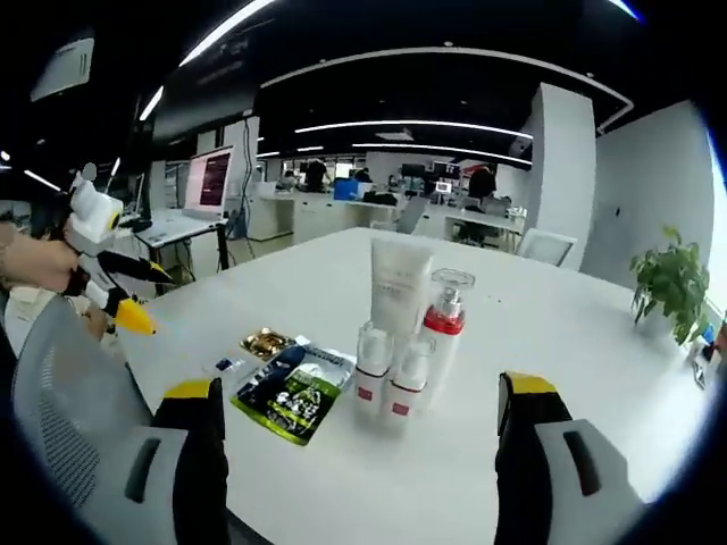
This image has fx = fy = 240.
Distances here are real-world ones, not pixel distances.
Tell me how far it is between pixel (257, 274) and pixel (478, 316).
Around 56.7cm.
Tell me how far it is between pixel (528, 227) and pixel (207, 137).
Around 550.2cm.
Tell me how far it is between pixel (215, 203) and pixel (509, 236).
Around 338.2cm.
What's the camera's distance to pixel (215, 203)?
Around 64.6cm.
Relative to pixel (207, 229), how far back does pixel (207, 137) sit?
Around 279.4cm.
